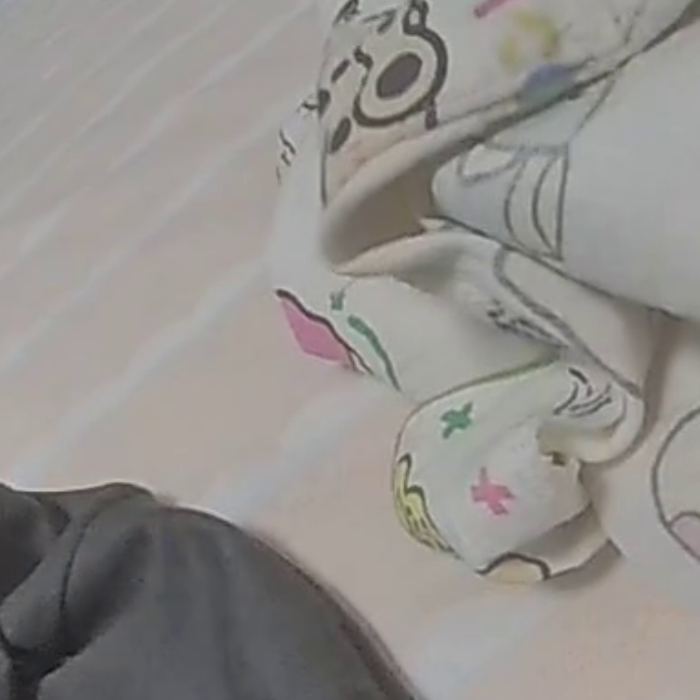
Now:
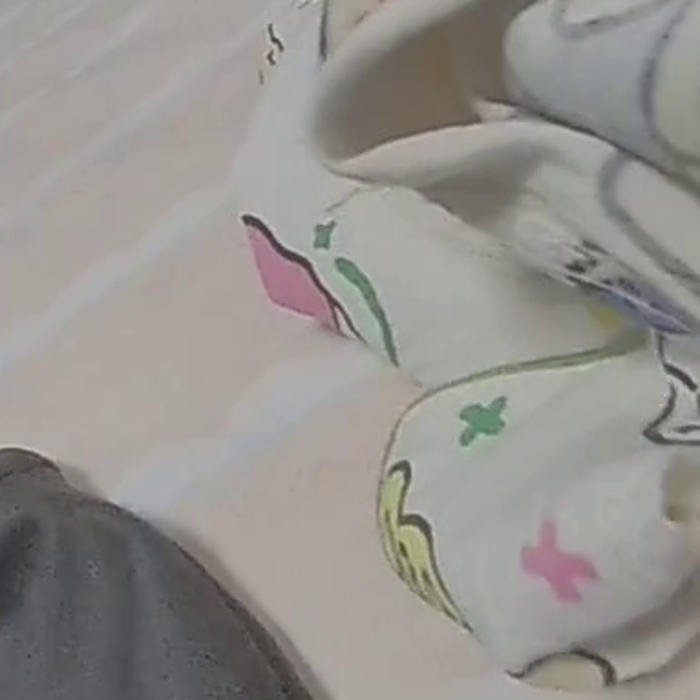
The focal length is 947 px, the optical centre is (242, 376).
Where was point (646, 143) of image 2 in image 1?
[514, 242]
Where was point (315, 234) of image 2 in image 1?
[331, 301]
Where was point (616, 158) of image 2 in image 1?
[501, 250]
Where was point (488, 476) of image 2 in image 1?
[460, 454]
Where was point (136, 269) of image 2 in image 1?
[191, 335]
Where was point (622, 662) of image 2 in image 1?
[552, 562]
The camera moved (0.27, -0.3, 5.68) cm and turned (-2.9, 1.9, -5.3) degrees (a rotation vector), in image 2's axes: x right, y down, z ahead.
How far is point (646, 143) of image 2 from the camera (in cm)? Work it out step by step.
Match in image 1: (514, 242)
Lens distortion: too large to triangulate
Depth ≈ 7.1 cm
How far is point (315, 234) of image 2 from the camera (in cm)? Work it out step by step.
Match in image 1: (331, 301)
Lens distortion: small
With the camera's turn undone = (331, 301) rotated by (2.9, -1.9, 5.3) degrees = (309, 260)
Shift in y = 260 - 234 = 26 px
Pixels from centre = 260 - 376 = -116 px
Depth = (focal length · move down - pixels from centre · move ahead) / shift = (947 · (-0.3) - (-116) · 5.68) / 26 = (-284.1 - (-658.88)) / 26 = 374.78 / 26 = 14.4 cm
